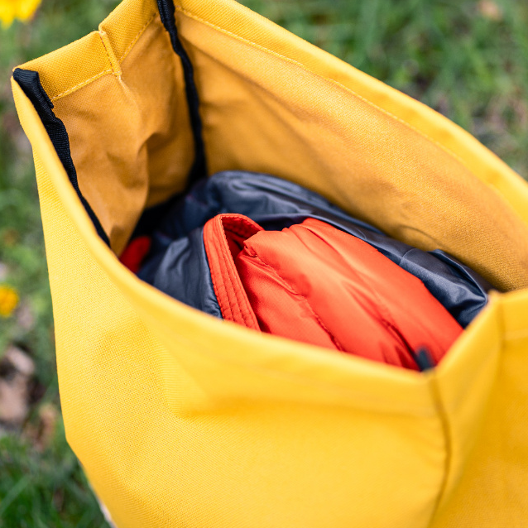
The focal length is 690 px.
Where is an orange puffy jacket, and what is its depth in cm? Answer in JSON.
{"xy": [324, 290], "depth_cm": 39.3}
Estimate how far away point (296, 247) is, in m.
0.41
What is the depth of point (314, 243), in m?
0.42
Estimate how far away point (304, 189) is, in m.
0.51
